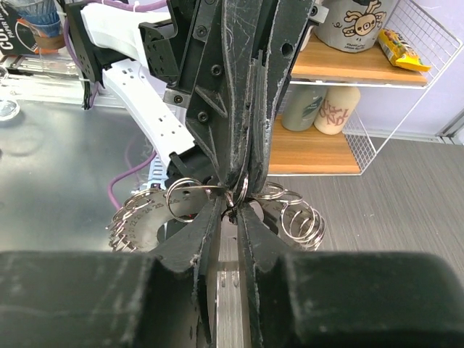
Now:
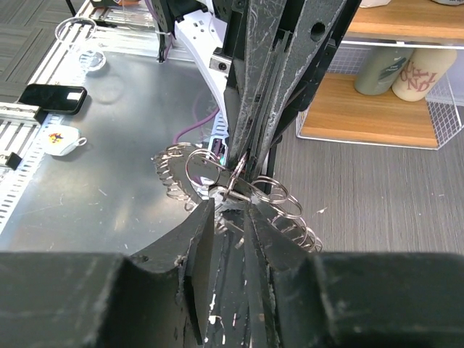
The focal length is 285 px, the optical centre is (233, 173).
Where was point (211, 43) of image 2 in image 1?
[142, 89]
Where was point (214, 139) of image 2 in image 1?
[152, 184]
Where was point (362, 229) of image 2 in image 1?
hidden
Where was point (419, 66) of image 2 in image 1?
[333, 103]
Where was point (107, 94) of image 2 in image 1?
[22, 145]
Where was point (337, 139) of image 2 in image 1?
[274, 173]
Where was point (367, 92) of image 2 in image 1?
[294, 128]
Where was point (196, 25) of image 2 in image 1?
[125, 72]
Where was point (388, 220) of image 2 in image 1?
[332, 245]
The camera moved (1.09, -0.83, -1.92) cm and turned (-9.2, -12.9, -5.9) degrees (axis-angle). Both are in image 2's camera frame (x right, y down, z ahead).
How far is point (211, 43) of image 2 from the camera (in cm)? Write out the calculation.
Same point in image 1: (142, 89)
Lens distortion: small
With the camera's turn undone = (142, 89) rotated by (9.2, 12.9, 5.9) degrees = (217, 35)
Shift in y = 35 - 43 = -8 px, too small to triangulate
Estimated depth ≈ 46.0 cm
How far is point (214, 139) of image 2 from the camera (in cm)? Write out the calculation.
Same point in image 1: (152, 184)
Lens distortion: small
With the camera's turn undone = (152, 184) rotated by (9.2, 12.9, 5.9) degrees = (220, 133)
Shift in x = 220 - 214 = 6 px, too small to triangulate
Estimated depth ≈ 60.9 cm
